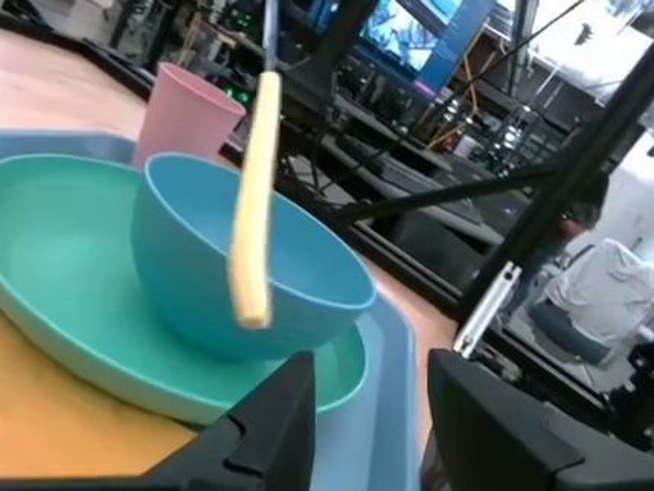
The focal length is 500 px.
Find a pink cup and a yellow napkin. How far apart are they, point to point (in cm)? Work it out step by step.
Pink cup: pixel (192, 115), depth ≈ 39.6 cm
Yellow napkin: pixel (20, 420), depth ≈ 18.4 cm
Offset in the image plane ≈ 18.5 cm
Depth offset = 39.6 − 18.4 = 21.2 cm
Distance = √(offset in the image plane² + depth offset²) = √(18.5² + 21.2²) = 28.1 cm
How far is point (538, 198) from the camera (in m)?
0.61
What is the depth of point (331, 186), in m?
0.92
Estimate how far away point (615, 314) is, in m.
2.95
